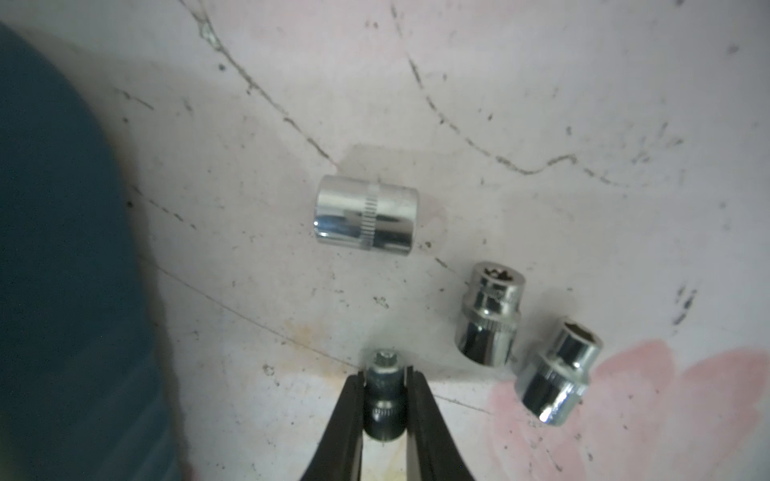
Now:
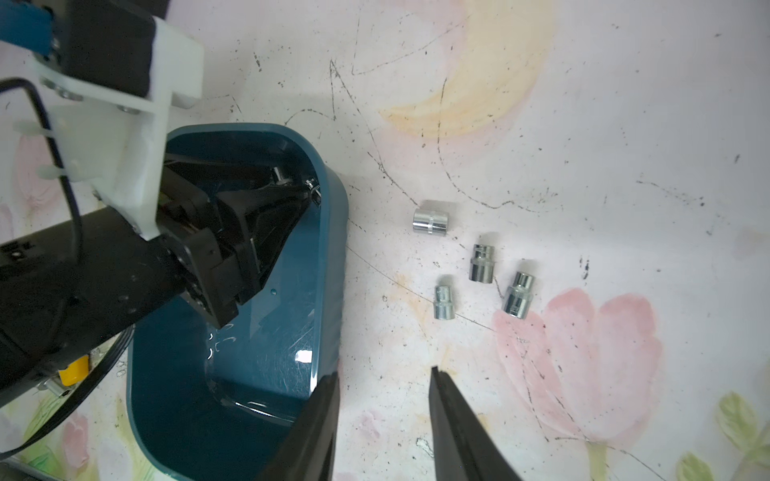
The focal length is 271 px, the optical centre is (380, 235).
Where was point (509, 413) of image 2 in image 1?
out of view
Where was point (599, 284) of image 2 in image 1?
[699, 332]
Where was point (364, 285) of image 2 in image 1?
[218, 346]
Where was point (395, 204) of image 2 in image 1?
[266, 154]
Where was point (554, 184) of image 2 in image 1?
[683, 114]
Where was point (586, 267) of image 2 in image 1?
[687, 303]
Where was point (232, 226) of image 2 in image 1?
moved
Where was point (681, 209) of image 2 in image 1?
out of view
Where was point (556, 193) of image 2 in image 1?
[681, 138]
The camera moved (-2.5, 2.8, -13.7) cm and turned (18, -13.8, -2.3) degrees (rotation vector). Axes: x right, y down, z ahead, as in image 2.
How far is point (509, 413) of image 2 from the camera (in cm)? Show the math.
Same point in image 1: out of view, so can't triangulate
Estimated depth ~ 20.2 cm
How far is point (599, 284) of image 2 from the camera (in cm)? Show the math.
Same point in image 1: (699, 332)
Lens distortion: small
Without the rotation = (699, 332) rotated by (-18, 13.8, 2.3) degrees = (1065, 568)
Shift in x = 1065 - 599 = 466 px
Pixels from centre = 1065 - 380 = 685 px
Depth = (focal length * move right - pixels from centre * move ahead) / shift = (271 * (-2.5) - 685 * (-13.7)) / 466 = (-677.5 - (-9384.5)) / 466 = 8707 / 466 = 18.7 cm
